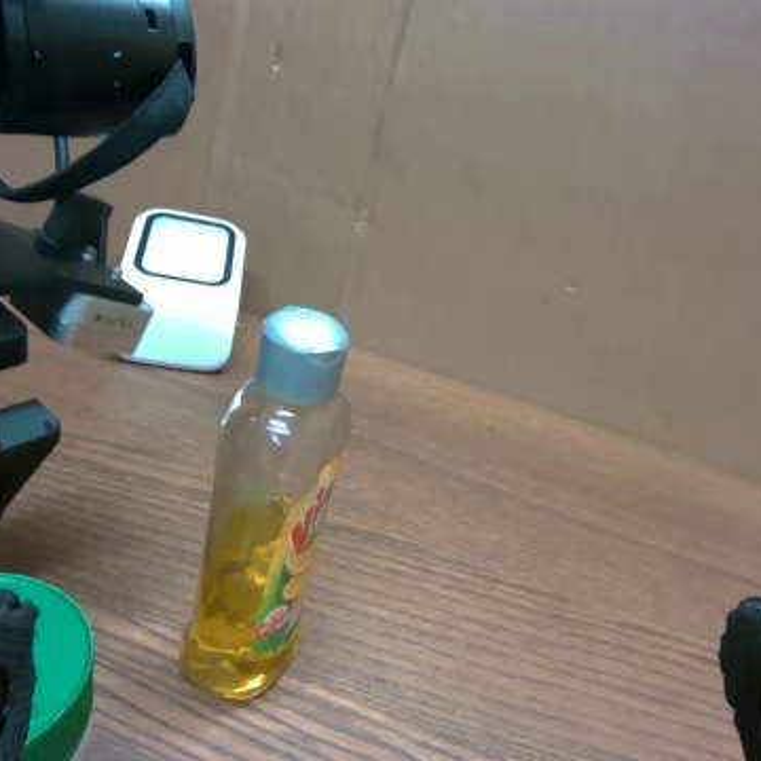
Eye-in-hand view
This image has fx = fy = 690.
1. Determine the axial distance between the fingertips and the yellow bottle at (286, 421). Report lengths in cm. Use a full sentence.
The gripper's remaining advance to be level with the yellow bottle is 14.1 centimeters.
2. gripper has to go left to reach the yellow bottle? Return a boolean.
True
